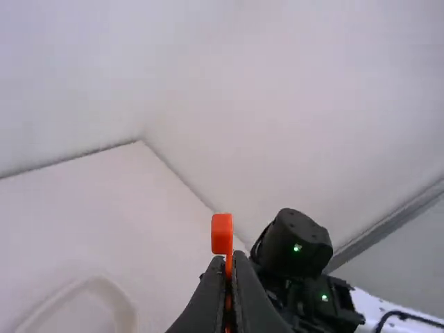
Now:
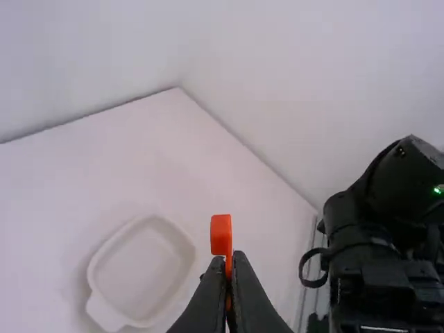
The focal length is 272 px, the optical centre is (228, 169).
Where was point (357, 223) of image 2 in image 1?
moved
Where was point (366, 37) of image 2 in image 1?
[312, 116]
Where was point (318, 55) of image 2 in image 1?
[271, 126]
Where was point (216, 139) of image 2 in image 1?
[174, 194]
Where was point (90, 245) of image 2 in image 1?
[17, 312]
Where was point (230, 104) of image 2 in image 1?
[191, 161]
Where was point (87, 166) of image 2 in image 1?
[32, 220]
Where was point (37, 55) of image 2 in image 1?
out of view
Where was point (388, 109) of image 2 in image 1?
[331, 179]
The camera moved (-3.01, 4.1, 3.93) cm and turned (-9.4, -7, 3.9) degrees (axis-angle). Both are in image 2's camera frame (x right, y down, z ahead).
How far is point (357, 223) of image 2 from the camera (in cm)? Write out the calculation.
Same point in image 1: it moved, so can't triangulate
Depth by eye ≈ 24.5 cm
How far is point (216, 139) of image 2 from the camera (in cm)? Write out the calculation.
Same point in image 1: (174, 194)
Lens distortion: small
With the camera's turn undone = (174, 194) rotated by (9.4, 7, -3.9) degrees = (208, 152)
Parallax in y = 152 − 139 = 13 px
Pixels from centre = 152 − 169 = -17 px
Depth = (focal length × move down − pixels from centre × move ahead) / parallax = (272 × 4.1 − (-17) × 3.93) / 13 = (1115.2 − (-66.81)) / 13 = 1182.01 / 13 = 90.9 cm
